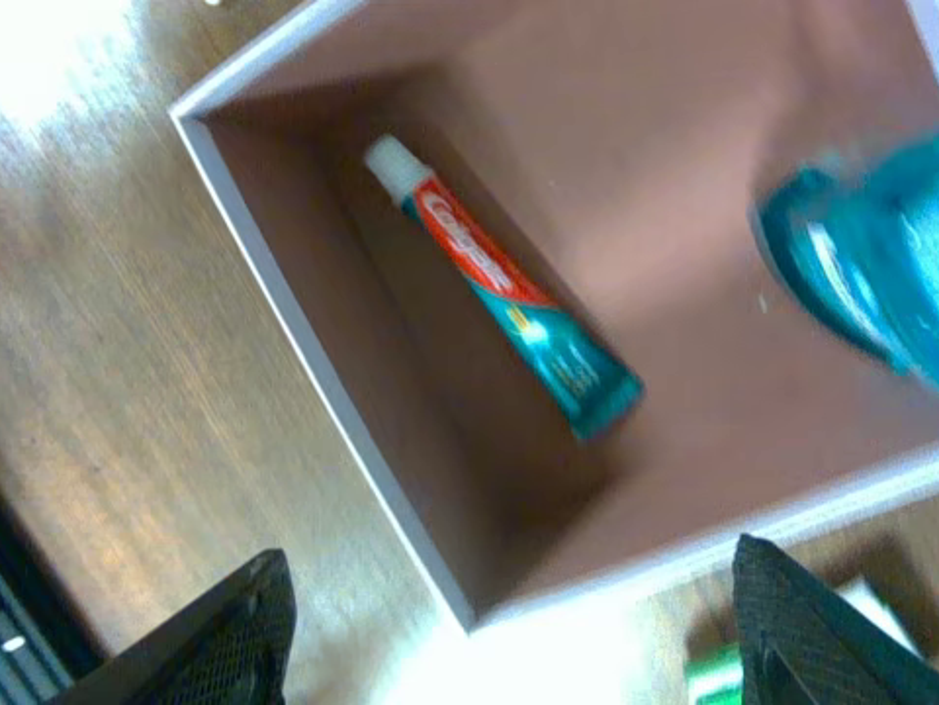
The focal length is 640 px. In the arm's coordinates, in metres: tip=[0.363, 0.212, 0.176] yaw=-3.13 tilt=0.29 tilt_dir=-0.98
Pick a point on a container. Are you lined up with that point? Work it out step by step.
Container: pixel (605, 116)
Spot straight below the gripper: (559, 358)
Gap right in the image ~ 0.015 m
Gap up in the image ~ 0.097 m
Image right, in the arm's axes = (cos(yaw), sin(yaw)) = (cos(-3.13), sin(-3.13)) = (-1.000, -0.012)
Image up, in the arm's axes = (-sin(yaw), cos(yaw)) = (0.012, -1.000)
Move = gap right * image right + gap up * image up = 0.015 * (-1.000, -0.012) + 0.097 * (0.012, -1.000) = (-0.014, -0.097) m
Goal = tip + move = (0.363, 0.212) + (-0.014, -0.097) = (0.349, 0.115) m
Distance to move = sqrt((-0.014)**2 + (-0.097)**2) = 0.098 m
Lined up (within 0.02 m)? 0.098 >= 0.02, so no
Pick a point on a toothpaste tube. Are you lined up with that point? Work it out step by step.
Toothpaste tube: pixel (593, 384)
Spot straight below the gripper: (559, 358)
Gap right in the image ~ 0.014 m
Gap up in the image ~ -0.011 m
Image right, in the arm's axes = (cos(yaw), sin(yaw)) = (cos(-3.13), sin(-3.13)) = (-1.000, -0.012)
Image up, in the arm's axes = (-sin(yaw), cos(yaw)) = (0.012, -1.000)
Move = gap right * image right + gap up * image up = 0.014 * (-1.000, -0.012) + (-0.011) * (0.012, -1.000) = (-0.014, 0.011) m
Goal = tip + move = (0.363, 0.212) + (-0.014, 0.011) = (0.349, 0.223) m
Distance to move = sqrt((-0.014)**2 + 0.011**2) = 0.018 m
Lined up (within 0.02 m)? 0.018 < 0.02, so yes
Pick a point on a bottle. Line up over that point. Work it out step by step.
Bottle: pixel (936, 251)
Spot straight below the gripper: (559, 358)
Gap right in the image ~ 0.079 m
Gap up in the image ~ 0.049 m
Image right, in the arm's axes = (cos(yaw), sin(yaw)) = (cos(-3.13), sin(-3.13)) = (-1.000, -0.012)
Image up, in the arm's axes = (-sin(yaw), cos(yaw)) = (0.012, -1.000)
Move = gap right * image right + gap up * image up = 0.079 * (-1.000, -0.012) + 0.049 * (0.012, -1.000) = (-0.078, -0.050) m
Goal = tip + move = (0.363, 0.212) + (-0.078, -0.050) = (0.285, 0.162) m
Distance to move = sqrt((-0.078)**2 + (-0.050)**2) = 0.093 m
Lined up before moving (within 0.02 m)? 0.093 >= 0.02, so no
